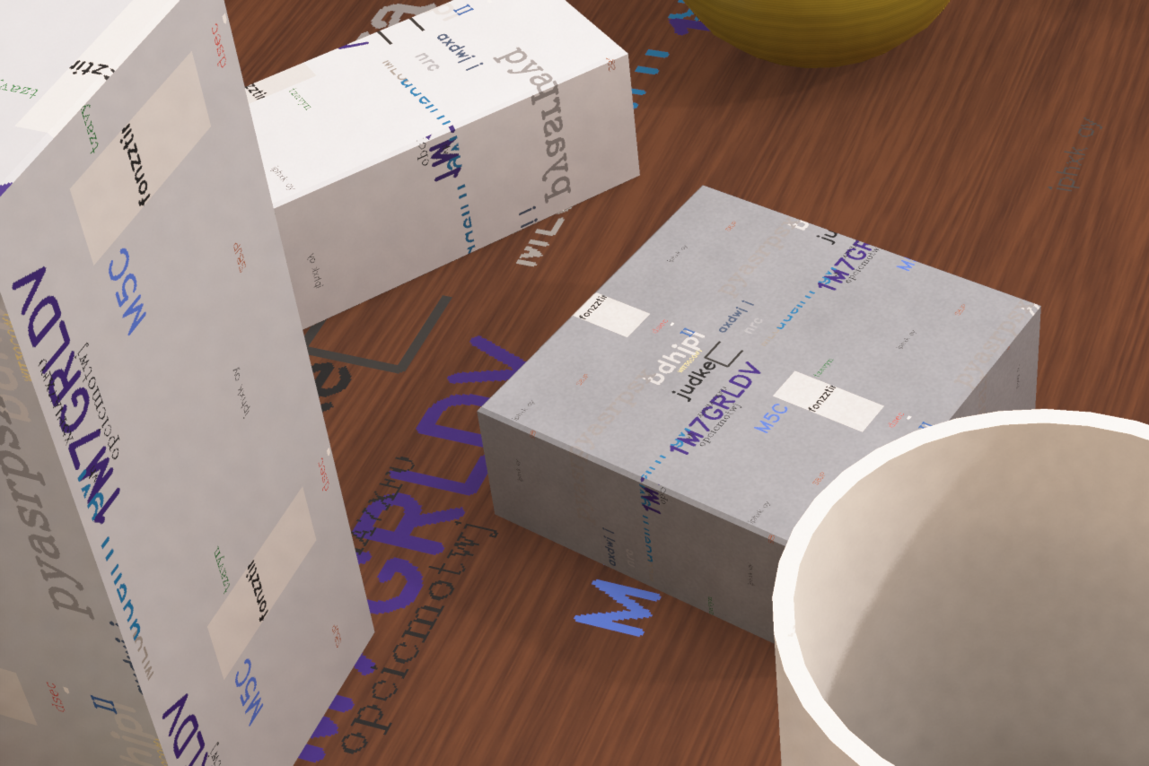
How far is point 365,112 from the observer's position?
0.520 metres

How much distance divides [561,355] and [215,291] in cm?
11.0

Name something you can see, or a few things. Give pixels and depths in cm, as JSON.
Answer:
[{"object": "box", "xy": [739, 396], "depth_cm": 44.9}]

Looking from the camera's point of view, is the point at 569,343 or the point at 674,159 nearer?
the point at 569,343

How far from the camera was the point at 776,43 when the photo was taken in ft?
1.809

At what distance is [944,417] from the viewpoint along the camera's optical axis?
439mm

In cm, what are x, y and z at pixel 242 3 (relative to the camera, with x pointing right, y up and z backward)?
(-9.1, 10.4, -62.7)

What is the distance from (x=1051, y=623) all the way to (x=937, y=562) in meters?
0.026

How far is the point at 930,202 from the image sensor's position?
536 mm

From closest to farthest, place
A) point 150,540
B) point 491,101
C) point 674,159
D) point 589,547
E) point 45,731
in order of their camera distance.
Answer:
1. point 150,540
2. point 45,731
3. point 589,547
4. point 491,101
5. point 674,159

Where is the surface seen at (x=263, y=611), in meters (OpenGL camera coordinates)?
(-0.055, -0.041, -0.407)

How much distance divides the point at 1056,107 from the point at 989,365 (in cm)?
13.1

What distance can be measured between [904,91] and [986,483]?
230 millimetres

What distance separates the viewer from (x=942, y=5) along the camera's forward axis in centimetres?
55.6

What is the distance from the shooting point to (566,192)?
21.39 inches

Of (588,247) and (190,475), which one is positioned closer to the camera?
(190,475)

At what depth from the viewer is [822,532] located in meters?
0.339

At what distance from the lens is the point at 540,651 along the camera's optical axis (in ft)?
1.468
